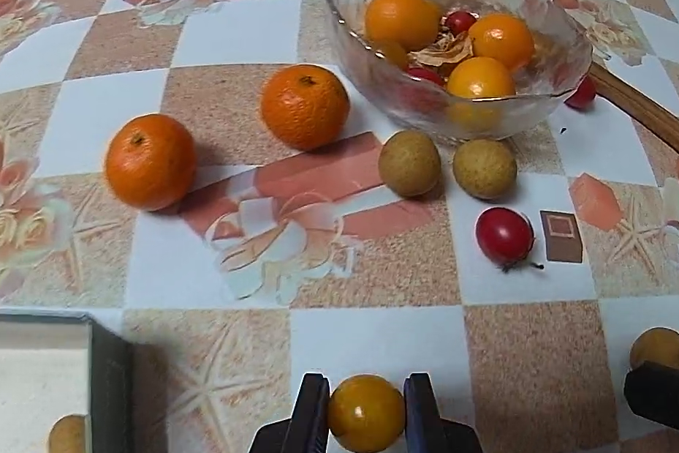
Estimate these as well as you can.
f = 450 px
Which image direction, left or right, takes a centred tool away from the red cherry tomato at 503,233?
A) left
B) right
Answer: A
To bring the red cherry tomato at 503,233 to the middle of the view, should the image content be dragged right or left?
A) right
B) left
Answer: B
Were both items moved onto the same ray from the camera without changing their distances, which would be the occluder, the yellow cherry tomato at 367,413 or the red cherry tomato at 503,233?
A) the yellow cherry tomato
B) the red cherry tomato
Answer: A
